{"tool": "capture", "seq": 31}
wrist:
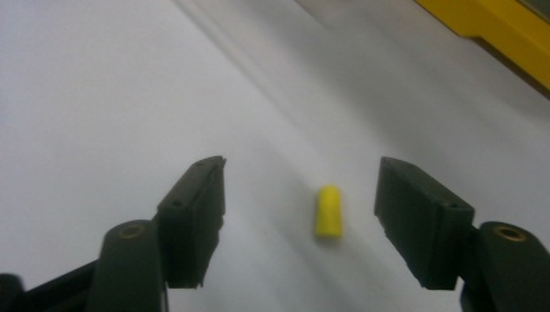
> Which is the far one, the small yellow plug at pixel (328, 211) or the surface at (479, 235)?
The small yellow plug at pixel (328, 211) is further.
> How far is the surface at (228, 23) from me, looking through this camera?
Approximately 17.5 cm.
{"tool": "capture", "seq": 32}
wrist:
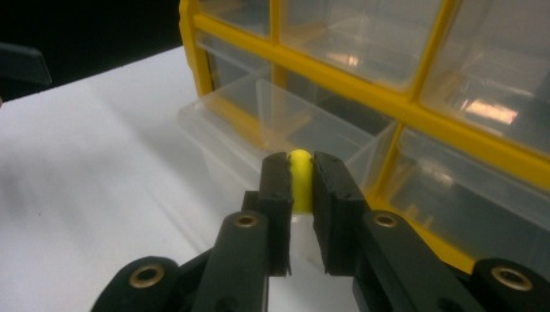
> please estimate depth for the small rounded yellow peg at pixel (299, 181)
It's roughly 9.6 cm from the lens.
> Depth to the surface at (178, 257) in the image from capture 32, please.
Around 22.9 cm.
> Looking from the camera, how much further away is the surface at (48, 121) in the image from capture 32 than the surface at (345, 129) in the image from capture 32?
Approximately 16.8 cm.
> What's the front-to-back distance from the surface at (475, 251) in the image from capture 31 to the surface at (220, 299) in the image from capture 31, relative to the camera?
Around 6.7 cm deeper.
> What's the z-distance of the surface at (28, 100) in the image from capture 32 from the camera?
It's about 40.0 cm away.
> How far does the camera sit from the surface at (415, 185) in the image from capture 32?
About 20.6 cm from the camera.
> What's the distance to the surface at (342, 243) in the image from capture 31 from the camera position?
It's about 13.8 cm away.
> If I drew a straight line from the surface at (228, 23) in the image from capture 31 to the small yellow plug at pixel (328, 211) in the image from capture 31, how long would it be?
I get 12.7 cm.
